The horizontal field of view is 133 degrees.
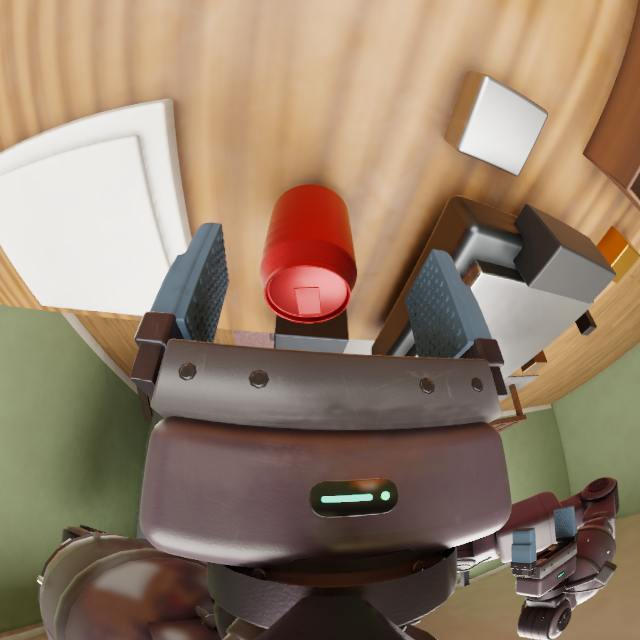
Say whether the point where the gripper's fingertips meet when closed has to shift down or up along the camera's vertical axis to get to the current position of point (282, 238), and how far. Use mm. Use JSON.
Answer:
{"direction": "up", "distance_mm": 18}

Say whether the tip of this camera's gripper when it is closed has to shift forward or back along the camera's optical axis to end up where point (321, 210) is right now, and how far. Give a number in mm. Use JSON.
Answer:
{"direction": "forward", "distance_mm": 32}

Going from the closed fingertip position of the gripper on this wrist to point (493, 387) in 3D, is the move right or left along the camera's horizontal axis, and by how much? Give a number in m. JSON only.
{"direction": "right", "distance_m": 0.050}

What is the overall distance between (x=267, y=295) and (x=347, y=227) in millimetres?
67

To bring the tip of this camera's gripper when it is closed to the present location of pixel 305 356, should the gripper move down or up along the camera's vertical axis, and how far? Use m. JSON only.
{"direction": "down", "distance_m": 0.036}

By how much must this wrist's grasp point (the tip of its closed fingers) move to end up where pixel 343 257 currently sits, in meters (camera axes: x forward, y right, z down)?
(0.019, 0.010, -0.007)

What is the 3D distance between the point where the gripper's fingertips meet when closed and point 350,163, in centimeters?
10.3

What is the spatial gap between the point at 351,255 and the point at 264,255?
0.163 ft

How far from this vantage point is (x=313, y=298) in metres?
0.160

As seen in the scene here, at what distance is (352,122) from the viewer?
0.153 m

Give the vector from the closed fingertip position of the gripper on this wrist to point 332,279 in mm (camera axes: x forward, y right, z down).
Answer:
(20, 4, 5)

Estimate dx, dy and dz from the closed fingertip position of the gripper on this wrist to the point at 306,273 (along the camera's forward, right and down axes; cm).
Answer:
(1.7, -1.0, 0.2)

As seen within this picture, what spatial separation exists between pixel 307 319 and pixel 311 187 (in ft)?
0.303

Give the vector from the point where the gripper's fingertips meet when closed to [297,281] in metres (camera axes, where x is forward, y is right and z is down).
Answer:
(0.021, -0.015, 0.006)

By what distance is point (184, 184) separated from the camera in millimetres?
185

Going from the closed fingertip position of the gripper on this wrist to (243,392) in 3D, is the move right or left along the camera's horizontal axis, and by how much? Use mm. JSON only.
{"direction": "left", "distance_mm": 20}

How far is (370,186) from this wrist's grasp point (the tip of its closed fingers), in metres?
0.107

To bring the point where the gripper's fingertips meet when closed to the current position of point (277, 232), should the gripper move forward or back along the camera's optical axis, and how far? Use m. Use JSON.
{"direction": "forward", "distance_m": 0.026}

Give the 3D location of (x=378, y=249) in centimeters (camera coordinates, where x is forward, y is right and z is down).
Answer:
(24.6, 5.4, -6.5)

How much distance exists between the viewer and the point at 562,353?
7.126 ft
